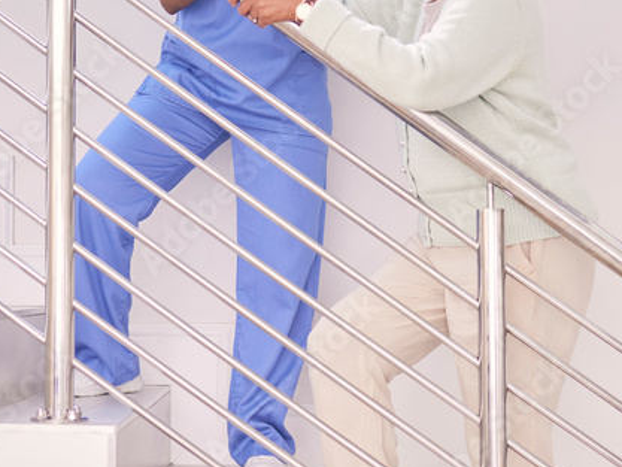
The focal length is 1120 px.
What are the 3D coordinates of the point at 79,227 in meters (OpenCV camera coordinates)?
(-0.45, -0.01, 2.18)

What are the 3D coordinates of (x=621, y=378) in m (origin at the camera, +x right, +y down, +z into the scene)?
(0.72, 0.34, 2.59)

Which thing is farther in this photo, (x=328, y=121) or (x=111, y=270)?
(x=328, y=121)

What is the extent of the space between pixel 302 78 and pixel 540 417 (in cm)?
89

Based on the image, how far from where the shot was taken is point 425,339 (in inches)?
72.2

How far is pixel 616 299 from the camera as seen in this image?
261 cm

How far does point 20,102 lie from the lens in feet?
8.72

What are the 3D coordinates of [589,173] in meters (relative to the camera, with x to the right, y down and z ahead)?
(0.67, -0.14, 2.63)

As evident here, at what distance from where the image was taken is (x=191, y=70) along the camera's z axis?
7.43 feet

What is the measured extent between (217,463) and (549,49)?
1.52 meters

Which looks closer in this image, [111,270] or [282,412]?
[111,270]

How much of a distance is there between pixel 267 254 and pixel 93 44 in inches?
32.1

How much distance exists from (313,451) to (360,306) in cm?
87

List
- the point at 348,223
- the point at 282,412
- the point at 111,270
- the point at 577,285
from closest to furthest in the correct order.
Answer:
the point at 111,270 < the point at 577,285 < the point at 282,412 < the point at 348,223

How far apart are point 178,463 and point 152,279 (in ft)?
1.43

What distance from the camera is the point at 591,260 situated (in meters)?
1.83

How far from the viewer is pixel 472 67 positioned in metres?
1.56

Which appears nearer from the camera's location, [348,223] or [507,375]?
[507,375]

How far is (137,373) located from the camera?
2.31 m

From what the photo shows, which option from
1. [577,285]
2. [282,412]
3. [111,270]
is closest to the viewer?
[111,270]

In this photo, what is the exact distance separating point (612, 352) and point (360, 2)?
1080 millimetres

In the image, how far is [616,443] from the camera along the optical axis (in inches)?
102

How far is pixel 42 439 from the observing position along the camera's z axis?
1.48m
